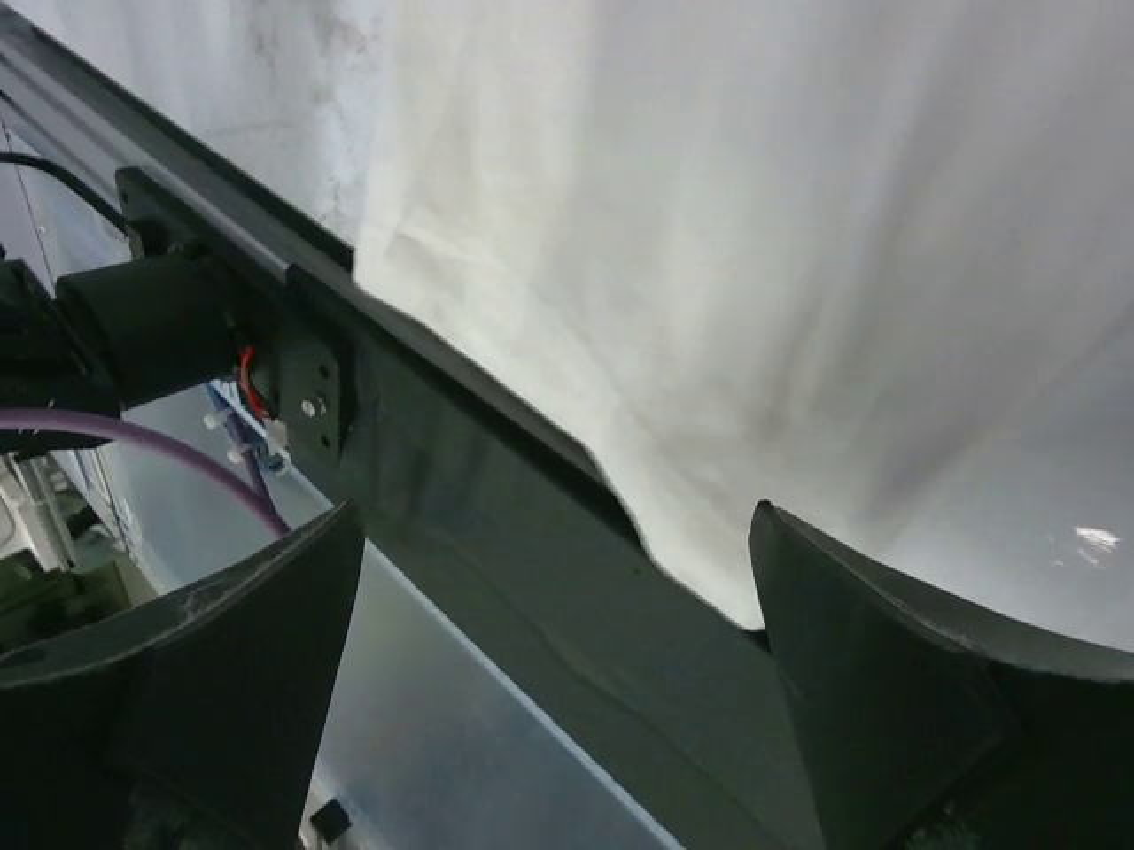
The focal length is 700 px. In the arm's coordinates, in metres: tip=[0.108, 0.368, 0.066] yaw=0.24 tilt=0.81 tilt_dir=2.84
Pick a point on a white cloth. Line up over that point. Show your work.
White cloth: pixel (792, 252)
Going straight down, the gripper lands at: (696, 429)
Offset right in the image ≈ 0.021 m
Offset up in the image ≈ 0.052 m
Image right, in the arm's axes = (cos(yaw), sin(yaw)) = (cos(0.24), sin(0.24)) = (0.971, 0.238)
Image up, in the arm's axes = (-sin(yaw), cos(yaw)) = (-0.238, 0.971)
Move = offset right × image right + offset up × image up = 0.021 × (0.971, 0.238) + 0.052 × (-0.238, 0.971) = (0.008, 0.055) m
New position = tip + move = (0.108, 0.368) + (0.008, 0.055) = (0.116, 0.423) m
Length of the move = √(0.008² + 0.055²) = 0.056 m
Lined up to begin with (within 0.02 m)? 0.056 ≥ 0.02, so no
